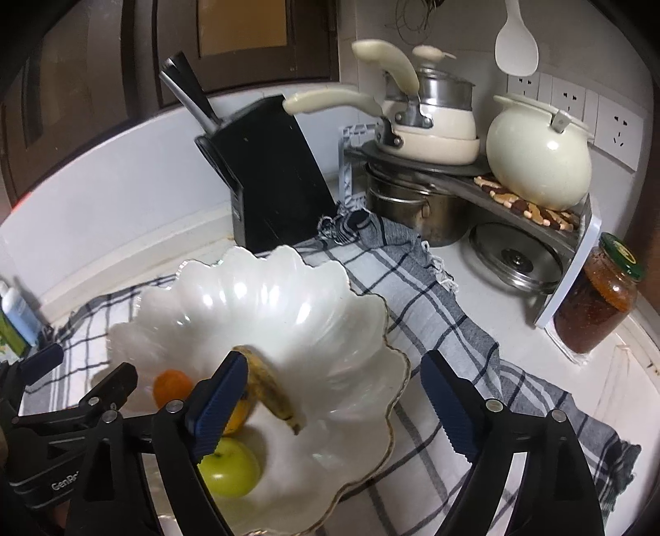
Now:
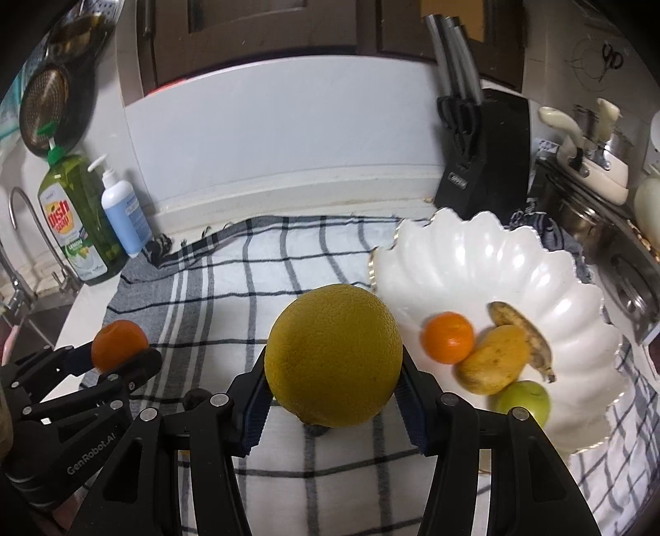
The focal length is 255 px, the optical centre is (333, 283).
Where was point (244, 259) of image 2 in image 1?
[87, 338]
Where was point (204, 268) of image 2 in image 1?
[67, 350]
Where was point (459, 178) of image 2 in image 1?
[235, 210]
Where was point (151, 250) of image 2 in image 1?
[39, 339]
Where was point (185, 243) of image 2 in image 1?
[60, 329]
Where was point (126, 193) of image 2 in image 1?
[14, 299]
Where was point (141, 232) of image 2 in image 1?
[32, 325]
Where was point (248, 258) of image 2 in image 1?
[88, 337]
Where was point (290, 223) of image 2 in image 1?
[112, 299]
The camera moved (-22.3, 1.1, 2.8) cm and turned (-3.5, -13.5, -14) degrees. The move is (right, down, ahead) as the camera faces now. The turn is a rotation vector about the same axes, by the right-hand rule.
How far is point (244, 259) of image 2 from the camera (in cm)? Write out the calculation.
Same point in image 1: (87, 338)
Lens distortion: too large to triangulate
Depth: about 32.2 cm
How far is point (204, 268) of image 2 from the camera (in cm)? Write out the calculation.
Same point in image 1: (67, 350)
Lens distortion: too large to triangulate
Depth: about 31.4 cm
